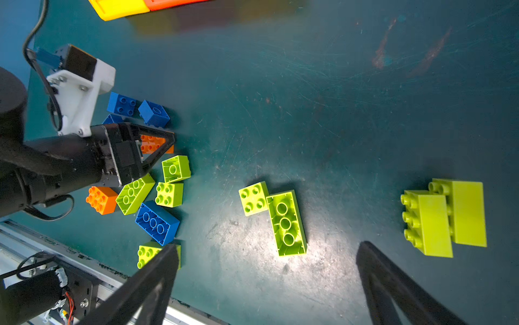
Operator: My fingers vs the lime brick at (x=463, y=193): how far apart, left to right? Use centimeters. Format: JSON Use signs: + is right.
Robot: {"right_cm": 17.2}
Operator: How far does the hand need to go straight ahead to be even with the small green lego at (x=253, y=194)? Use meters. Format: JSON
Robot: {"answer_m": 0.115}
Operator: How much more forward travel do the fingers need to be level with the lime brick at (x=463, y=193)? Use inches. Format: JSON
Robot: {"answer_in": 2.3}
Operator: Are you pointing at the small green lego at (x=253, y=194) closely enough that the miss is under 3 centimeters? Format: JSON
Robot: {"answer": false}
